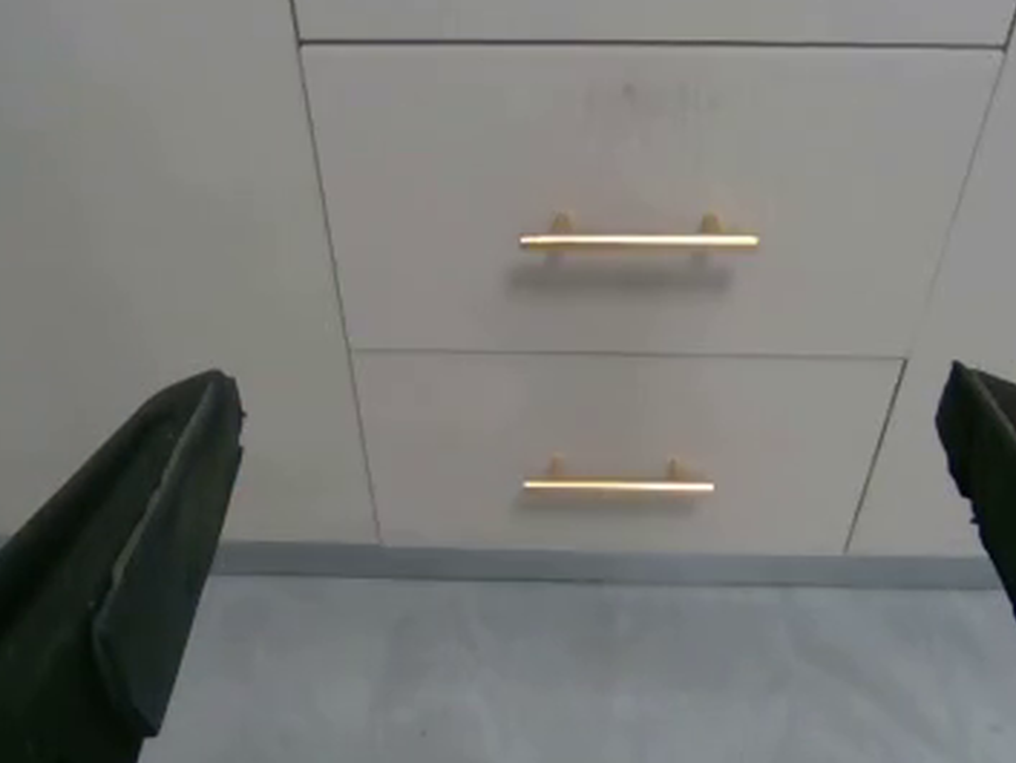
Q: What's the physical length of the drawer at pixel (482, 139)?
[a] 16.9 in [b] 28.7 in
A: a
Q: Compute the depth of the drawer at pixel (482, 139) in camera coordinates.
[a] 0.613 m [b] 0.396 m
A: a
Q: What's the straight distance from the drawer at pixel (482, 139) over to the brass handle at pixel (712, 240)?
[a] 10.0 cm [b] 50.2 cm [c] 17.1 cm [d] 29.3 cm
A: c
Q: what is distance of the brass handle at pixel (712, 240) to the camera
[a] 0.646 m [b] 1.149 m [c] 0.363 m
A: a
